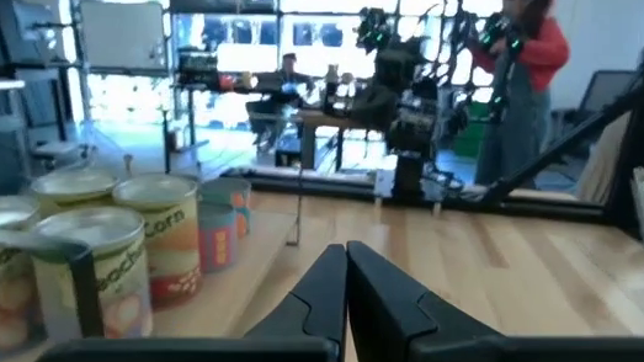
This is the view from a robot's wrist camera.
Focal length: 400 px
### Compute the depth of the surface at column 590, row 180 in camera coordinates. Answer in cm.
224cm

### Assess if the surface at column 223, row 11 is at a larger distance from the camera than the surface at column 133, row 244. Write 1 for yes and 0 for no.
1

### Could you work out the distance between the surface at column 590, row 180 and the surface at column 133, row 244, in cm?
255cm

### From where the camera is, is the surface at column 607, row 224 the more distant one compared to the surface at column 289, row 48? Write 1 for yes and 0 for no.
0

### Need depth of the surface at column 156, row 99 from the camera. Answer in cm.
378cm

